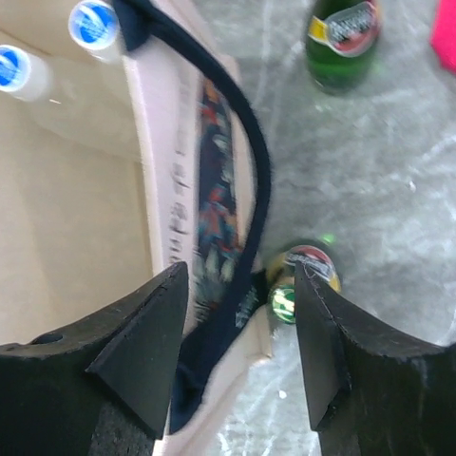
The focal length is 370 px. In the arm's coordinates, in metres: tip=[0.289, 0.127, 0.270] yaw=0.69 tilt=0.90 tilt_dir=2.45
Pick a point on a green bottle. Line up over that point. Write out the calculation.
Green bottle: at (313, 252)
Going straight down, the gripper lands at: (292, 249)
Error right in the image ≈ 0.018 m
Error up in the image ≈ -0.002 m
Image right, in the arm's axes = (cos(yaw), sin(yaw)) = (cos(0.69), sin(0.69)) = (0.771, 0.637)
Image up, in the arm's axes = (-sin(yaw), cos(yaw)) = (-0.637, 0.771)
Move = error right * image right + error up * image up = 0.018 * (0.771, 0.637) + (-0.002) * (-0.637, 0.771) = (0.015, 0.010) m
Target = tip + move = (0.289, 0.127) + (0.015, 0.010) = (0.304, 0.137) m
Length of the move = sqrt(0.015^2 + 0.010^2) = 0.018 m
Lined up already (within 0.02 m)? 0.018 < 0.02, so yes
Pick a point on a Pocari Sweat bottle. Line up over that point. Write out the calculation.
Pocari Sweat bottle: at (94, 30)
Going straight down, the gripper lands at: (292, 249)
Error right in the image ≈ -0.105 m
Error up in the image ≈ 0.137 m
Image right, in the arm's axes = (cos(yaw), sin(yaw)) = (cos(0.69), sin(0.69)) = (0.771, 0.637)
Image up, in the arm's axes = (-sin(yaw), cos(yaw)) = (-0.637, 0.771)
Move = error right * image right + error up * image up = -0.105 * (0.771, 0.637) + 0.137 * (-0.637, 0.771) = (-0.168, 0.039) m
Target = tip + move = (0.289, 0.127) + (-0.168, 0.039) = (0.121, 0.166) m
Length of the move = sqrt((-0.168)^2 + 0.039^2) = 0.172 m
Lined up already (within 0.02 m)? 0.172 >= 0.02, so no
